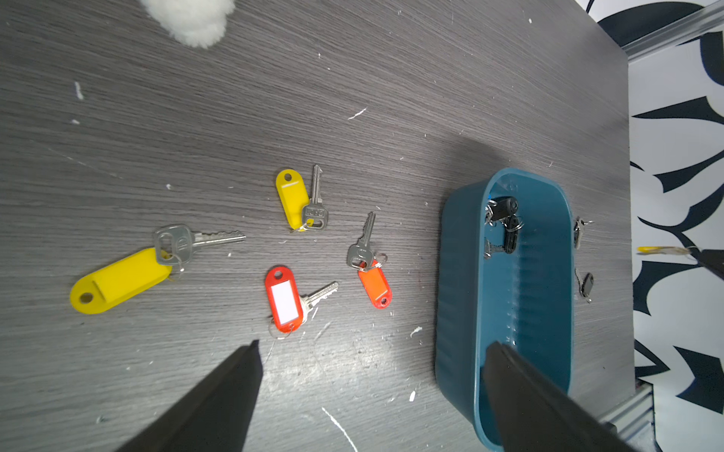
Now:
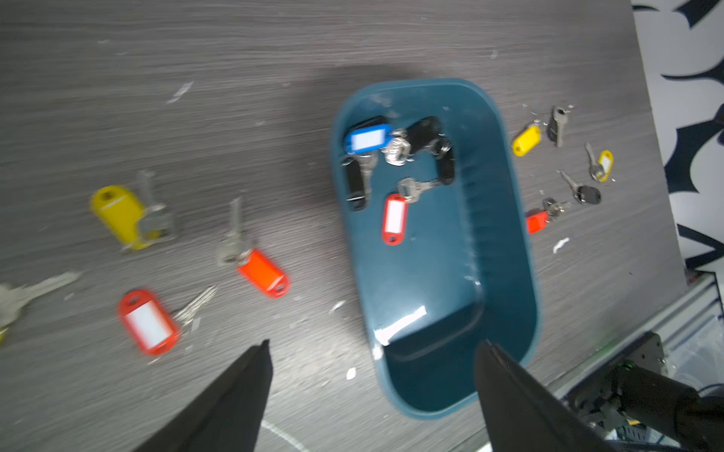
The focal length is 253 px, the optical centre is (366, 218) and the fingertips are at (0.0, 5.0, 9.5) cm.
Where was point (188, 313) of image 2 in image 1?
[313, 301]
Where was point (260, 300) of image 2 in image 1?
[366, 306]
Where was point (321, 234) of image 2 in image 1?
[420, 264]
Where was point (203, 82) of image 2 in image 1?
[374, 112]
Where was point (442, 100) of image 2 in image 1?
[533, 190]
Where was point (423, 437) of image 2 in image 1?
out of view
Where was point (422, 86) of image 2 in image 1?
[533, 178]
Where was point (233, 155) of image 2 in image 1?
[378, 176]
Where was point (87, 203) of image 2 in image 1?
[271, 178]
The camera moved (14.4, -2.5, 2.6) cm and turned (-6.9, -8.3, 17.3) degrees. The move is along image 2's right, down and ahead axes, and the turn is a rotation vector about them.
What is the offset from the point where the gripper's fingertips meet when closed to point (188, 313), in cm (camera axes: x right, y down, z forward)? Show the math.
In image 1: (313, 301)
Lens distortion: small
Without the rotation = (313, 301) rotated by (6.9, 8.3, -17.3) degrees = (372, 274)
Parallax in x = 372 - 188 = 184 px
Pixels from centre = 372 - 366 = 6 px
Depth = (focal length × move right - pixels from centre × move ahead) / parallax = (253 × 14.4 - 6 × 2.6) / 184 = (3643.2 - 15.6) / 184 = 3627.6 / 184 = 19.7 cm
Right of the camera ≈ -13.9 cm
Down from the camera ≈ 7.0 cm
Offset = (right, down, depth) - fingertips = (-13.9, 7.0, 19.7) - (0.0, 5.0, 9.5) = (-13.9, 2.0, 10.2) cm
Would the fingertips close on that exact spot? no
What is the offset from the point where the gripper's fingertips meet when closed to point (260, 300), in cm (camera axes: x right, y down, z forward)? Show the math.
In image 1: (366, 306)
Lens distortion: small
Without the rotation = (366, 306) rotated by (6.9, 8.3, -17.3) degrees = (423, 265)
Parallax in x = 423 - 260 = 163 px
Pixels from centre = 423 - 366 = 57 px
Depth = (focal length × move right - pixels from centre × move ahead) / parallax = (253 × 14.4 - 57 × 2.6) / 163 = (3643.2 - 148.2) / 163 = 3495 / 163 = 21.4 cm
Right of the camera ≈ -9.0 cm
Down from the camera ≈ 6.4 cm
Offset = (right, down, depth) - fingertips = (-9.0, 6.4, 21.4) - (0.0, 5.0, 9.5) = (-9.0, 1.4, 11.9) cm
Would the fingertips close on that exact spot? no
